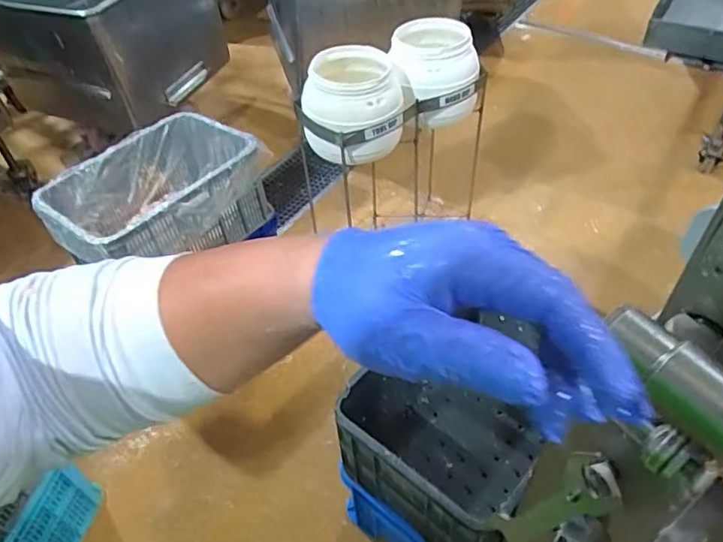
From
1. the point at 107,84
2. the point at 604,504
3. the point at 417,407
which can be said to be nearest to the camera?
the point at 604,504

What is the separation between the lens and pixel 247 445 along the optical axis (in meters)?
1.50

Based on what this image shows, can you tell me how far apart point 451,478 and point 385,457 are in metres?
0.27

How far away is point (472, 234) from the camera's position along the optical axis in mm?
224

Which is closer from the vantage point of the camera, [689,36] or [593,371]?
[593,371]

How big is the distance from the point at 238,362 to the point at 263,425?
1.28 m

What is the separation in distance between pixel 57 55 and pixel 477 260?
214.9 centimetres

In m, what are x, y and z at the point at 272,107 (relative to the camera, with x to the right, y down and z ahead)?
(-0.425, -0.779, 2.697)

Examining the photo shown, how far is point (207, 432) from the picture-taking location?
151.7 centimetres

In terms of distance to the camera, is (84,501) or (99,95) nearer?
(84,501)

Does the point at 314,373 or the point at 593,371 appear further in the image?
the point at 314,373

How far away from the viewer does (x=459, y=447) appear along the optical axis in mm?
1202

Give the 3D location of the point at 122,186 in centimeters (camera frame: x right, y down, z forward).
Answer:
(-69.4, -24.5, 165.0)

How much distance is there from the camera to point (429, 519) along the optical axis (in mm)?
1024

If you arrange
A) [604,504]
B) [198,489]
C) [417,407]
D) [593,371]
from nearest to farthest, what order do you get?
[593,371] → [604,504] → [417,407] → [198,489]

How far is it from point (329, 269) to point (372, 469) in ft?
2.99

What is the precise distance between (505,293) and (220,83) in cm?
266.1

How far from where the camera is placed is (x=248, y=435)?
151.4 cm

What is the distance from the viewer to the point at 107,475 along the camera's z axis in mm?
1426

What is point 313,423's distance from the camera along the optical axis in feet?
5.01

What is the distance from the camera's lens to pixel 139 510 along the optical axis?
138.7 cm

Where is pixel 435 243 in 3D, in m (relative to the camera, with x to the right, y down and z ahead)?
(0.031, -0.011, 0.231)

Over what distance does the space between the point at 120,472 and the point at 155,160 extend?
863mm
